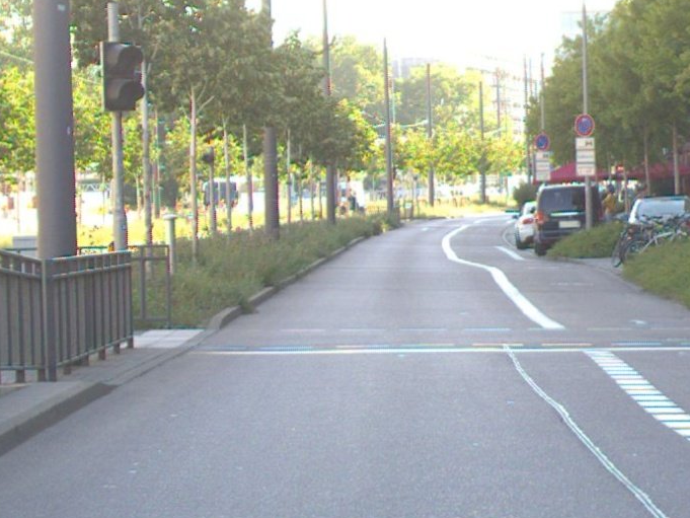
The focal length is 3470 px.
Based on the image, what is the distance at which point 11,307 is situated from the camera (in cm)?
2396

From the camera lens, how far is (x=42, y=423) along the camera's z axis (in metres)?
20.6

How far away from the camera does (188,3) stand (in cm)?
4614

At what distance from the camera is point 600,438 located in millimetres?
20738

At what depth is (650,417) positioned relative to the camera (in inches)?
891

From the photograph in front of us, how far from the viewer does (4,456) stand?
18704mm
